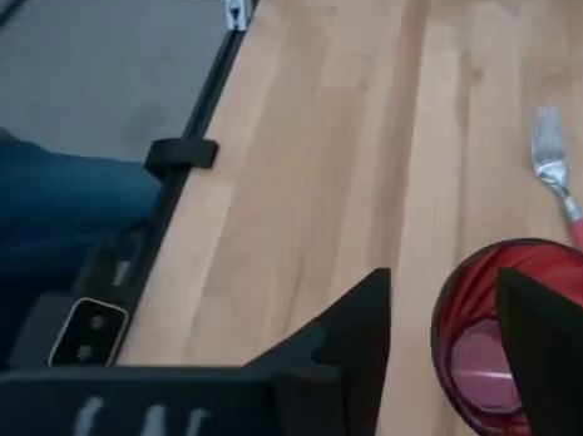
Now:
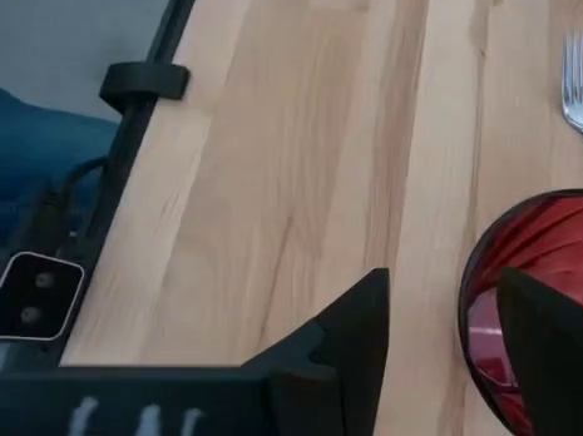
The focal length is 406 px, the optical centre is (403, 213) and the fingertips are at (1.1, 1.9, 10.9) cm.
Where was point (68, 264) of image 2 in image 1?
[115, 309]
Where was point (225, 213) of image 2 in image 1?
[246, 264]
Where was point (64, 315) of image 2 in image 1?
[110, 351]
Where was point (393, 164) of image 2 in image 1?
[389, 218]
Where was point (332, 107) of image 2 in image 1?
[338, 170]
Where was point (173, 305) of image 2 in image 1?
[200, 344]
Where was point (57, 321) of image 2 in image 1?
[104, 356]
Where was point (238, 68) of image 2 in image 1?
[259, 140]
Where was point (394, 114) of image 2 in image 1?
[390, 175]
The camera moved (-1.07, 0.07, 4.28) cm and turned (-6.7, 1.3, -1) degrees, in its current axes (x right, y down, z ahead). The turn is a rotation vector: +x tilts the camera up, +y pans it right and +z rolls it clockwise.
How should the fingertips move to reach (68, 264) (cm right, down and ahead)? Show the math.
Same point in image 1: (115, 309)
Lens distortion: small
Without the rotation = (115, 309) rotated by (6.7, -1.3, 1) degrees = (106, 256)
Parallax in x = 106 - 68 = 38 px
Pixels from centre = 106 - 403 = -297 px
Depth = (focal length · move right - pixels from centre · move ahead) / parallax = (406 · (-1.07) - (-297) · 4.28) / 38 = (-434.42 - (-1271.16)) / 38 = 836.74 / 38 = 22.0 cm
Right of the camera ≈ -18.4 cm
Down from the camera ≈ 2.8 cm
From the fingertips = (right, down, depth) - fingertips = (-18.4, 2.8, 22.0) - (1.1, 1.9, 10.9) = (-19.5, 0.9, 11.1) cm
Between the fingers? no
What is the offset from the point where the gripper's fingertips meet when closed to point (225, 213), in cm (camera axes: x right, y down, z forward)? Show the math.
Same point in image 1: (246, 264)
Lens distortion: small
Without the rotation = (246, 264) rotated by (6.7, -1.3, 1) degrees = (236, 214)
Parallax in x = 236 - 225 = 11 px
Pixels from centre = 236 - 403 = -167 px
Depth = (focal length · move right - pixels from centre · move ahead) / parallax = (406 · (-1.07) - (-167) · 4.28) / 11 = (-434.42 - (-714.76)) / 11 = 280.34 / 11 = 25.5 cm
Right of the camera = (x - centre x) · depth / focal length = (225 - 403) · 25.5 / 406 = -11.2 cm
Down from the camera = (y - centre y) · depth / focal length = (213 - 213) · 25.5 / 406 = 0.0 cm
From the fingertips = (right, down, depth) - fingertips = (-11.2, 0.0, 25.5) - (1.1, 1.9, 10.9) = (-12.3, -1.9, 14.6) cm
Between the fingers? no
